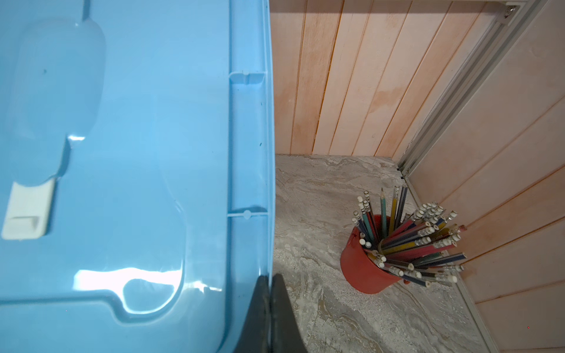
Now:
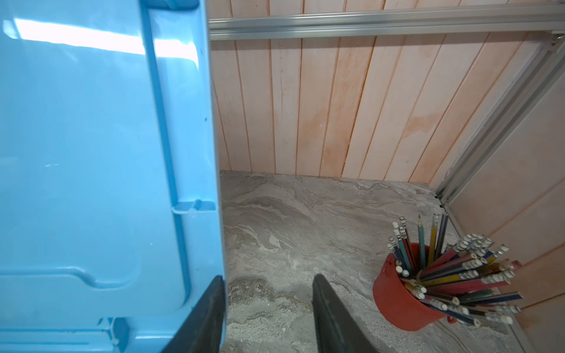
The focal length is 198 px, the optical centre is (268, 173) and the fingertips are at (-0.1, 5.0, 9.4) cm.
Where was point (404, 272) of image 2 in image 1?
[367, 244]
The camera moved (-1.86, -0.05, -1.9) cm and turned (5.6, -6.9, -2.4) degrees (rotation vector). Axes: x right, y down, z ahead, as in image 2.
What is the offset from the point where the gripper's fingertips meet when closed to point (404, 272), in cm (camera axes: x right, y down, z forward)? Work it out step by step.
Match in image 1: (367, 244)
Lens distortion: small
Corrected for the turn = (367, 244) rotated by (-5.6, 6.9, 2.4) degrees = (400, 278)
Shift in y = 278 - 272 = 6 px, too small to triangulate
Estimated depth ~ 25.6 cm
Right of the camera ~ 17.7 cm
Down from the camera ~ 12.1 cm
From the fingertips = (right, down, depth) - fingertips = (17.7, 12.1, 25.6) - (-0.1, 5.0, 9.4) = (17.8, 7.1, 16.2) cm
Between the fingers? no
